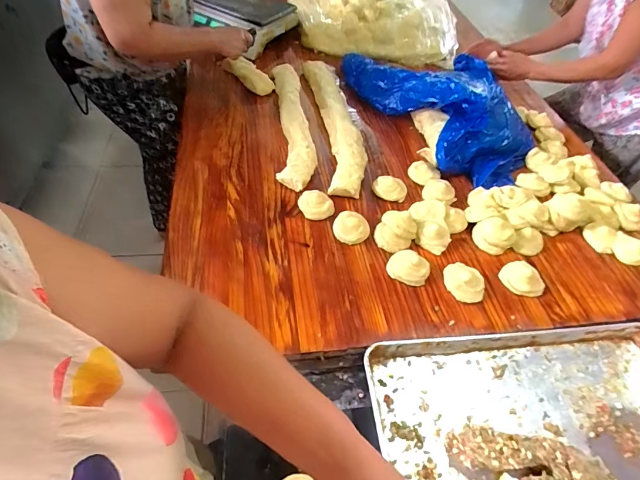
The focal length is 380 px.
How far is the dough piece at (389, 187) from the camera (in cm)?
95.3
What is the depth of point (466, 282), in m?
0.77
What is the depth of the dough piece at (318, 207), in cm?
87.7
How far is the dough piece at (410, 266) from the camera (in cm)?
79.4
